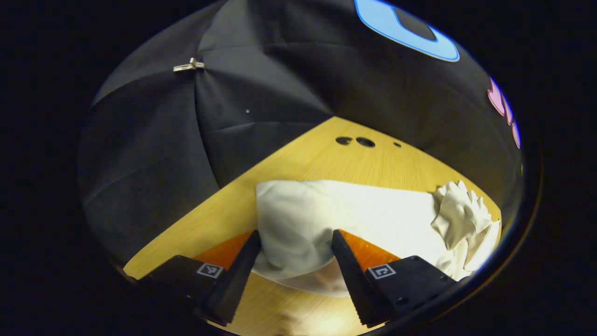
1. How much is the distance from the wooden table located at (298, 158) to the surface at (237, 267)? Report lengths in mm. Roughly is fine. Leave out the unit.
239
2. What's the distance to the surface at (204, 239) from the camera position? Report lengths in mm. Roughly is fine. Leave out the unit.
141
3. Which one is more in the foreground, the surface at (237, 267) or the wooden table located at (298, 158)?
surface at (237, 267)
4. Can you tell how far the surface at (298, 75) is from the camera? Report lengths in mm. Roughly is fine. Leave out the unit.
364
5. Now find how far the surface at (298, 75) is from the surface at (229, 210). Report lengths in mm. Roughly is fine. Leave out the unit.
439
6. which of the surface at (229, 210) and the surface at (222, 139) does the camera see from farther away
surface at (222, 139)
